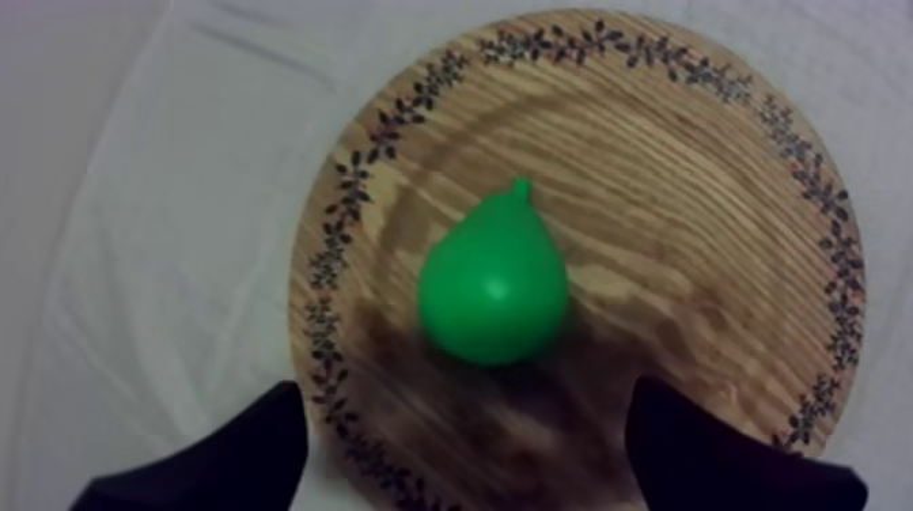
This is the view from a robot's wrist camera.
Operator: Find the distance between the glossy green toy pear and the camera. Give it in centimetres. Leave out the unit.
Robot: 23.5
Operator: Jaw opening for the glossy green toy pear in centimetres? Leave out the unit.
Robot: 7.1
